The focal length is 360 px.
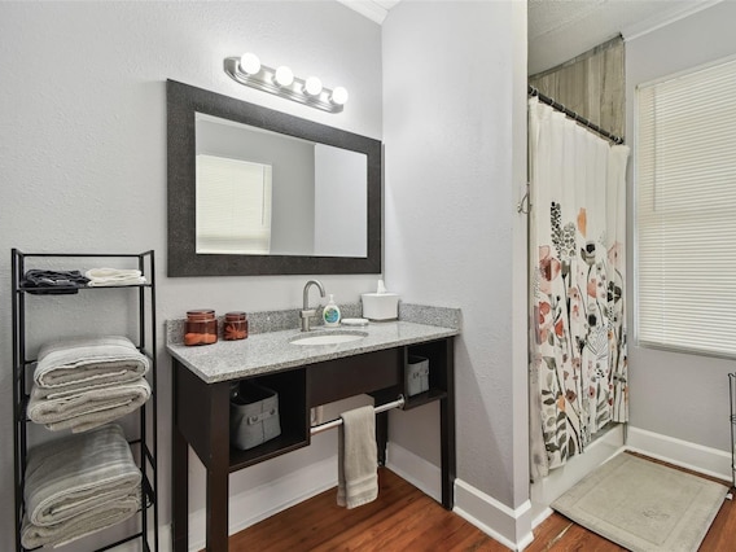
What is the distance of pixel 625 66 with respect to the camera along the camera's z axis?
89.2 inches

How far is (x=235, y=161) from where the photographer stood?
5.44 feet

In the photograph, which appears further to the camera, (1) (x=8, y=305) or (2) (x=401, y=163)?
(2) (x=401, y=163)

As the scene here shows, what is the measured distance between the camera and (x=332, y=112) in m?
1.93

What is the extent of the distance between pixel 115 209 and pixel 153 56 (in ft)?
2.06

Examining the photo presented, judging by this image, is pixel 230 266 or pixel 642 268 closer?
pixel 230 266

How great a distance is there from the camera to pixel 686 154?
2.02 meters

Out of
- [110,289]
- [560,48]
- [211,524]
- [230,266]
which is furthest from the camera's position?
[560,48]

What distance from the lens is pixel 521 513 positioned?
4.83ft

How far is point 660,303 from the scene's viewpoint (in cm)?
212

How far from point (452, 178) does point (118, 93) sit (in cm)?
138

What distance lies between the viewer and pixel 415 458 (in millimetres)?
1935

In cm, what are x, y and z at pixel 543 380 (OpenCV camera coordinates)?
(79, 47, 160)

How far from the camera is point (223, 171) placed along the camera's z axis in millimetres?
1628

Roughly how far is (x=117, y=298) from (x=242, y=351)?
513mm

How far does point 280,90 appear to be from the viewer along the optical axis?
5.72 ft

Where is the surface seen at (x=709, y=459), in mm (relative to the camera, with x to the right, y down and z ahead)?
(1874, 1005, 1911)

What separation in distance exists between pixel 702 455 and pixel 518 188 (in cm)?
189

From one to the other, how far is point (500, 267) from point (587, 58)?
1.97m

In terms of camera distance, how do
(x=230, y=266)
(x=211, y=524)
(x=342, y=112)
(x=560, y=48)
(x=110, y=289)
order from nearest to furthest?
(x=211, y=524)
(x=110, y=289)
(x=230, y=266)
(x=342, y=112)
(x=560, y=48)

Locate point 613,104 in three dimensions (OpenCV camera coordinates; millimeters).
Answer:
(1600, -1116, 2297)

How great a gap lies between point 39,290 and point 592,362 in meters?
2.35

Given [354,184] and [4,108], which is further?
[354,184]
